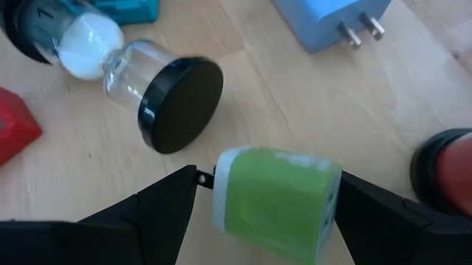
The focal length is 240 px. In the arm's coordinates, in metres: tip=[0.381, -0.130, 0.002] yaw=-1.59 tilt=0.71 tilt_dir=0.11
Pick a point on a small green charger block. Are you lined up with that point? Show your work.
Small green charger block: pixel (276, 202)
Going straight down, the gripper lands at: (260, 176)
Offset right in the picture: about 0.005 m
Offset up in the picture: about -0.014 m
Picture right, in the arm's axes = (cos(yaw), sin(yaw)) = (cos(-1.59), sin(-1.59)) = (-0.019, -1.000)
Picture up, in the arm's axes = (-sin(yaw), cos(yaw)) = (1.000, -0.019)
Move = offset right * picture right + offset up * picture up = 0.005 * (-0.019, -1.000) + (-0.014) * (1.000, -0.019) = (-0.014, -0.005) m
Goal = tip + move = (0.381, -0.130) + (-0.014, -0.005) = (0.367, -0.135) m
Length of the move = sqrt((-0.014)^2 + (-0.005)^2) = 0.015 m
Lined up (within 0.02 m)? 0.015 < 0.02, so yes
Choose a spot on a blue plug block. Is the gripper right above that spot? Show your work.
Blue plug block: pixel (329, 21)
Going straight down, the gripper lands at: (260, 176)
Offset right in the picture: about 0.036 m
Offset up in the picture: about 0.070 m
Picture right, in the arm's axes = (cos(yaw), sin(yaw)) = (cos(-1.59), sin(-1.59)) = (-0.019, -1.000)
Picture up, in the arm's axes = (-sin(yaw), cos(yaw)) = (1.000, -0.019)
Move = offset right * picture right + offset up * picture up = 0.036 * (-0.019, -1.000) + 0.070 * (1.000, -0.019) = (0.069, -0.037) m
Goal = tip + move = (0.381, -0.130) + (0.069, -0.037) = (0.450, -0.167) m
Length of the move = sqrt(0.069^2 + (-0.037)^2) = 0.078 m
Lined up (within 0.02 m)? 0.078 >= 0.02, so no
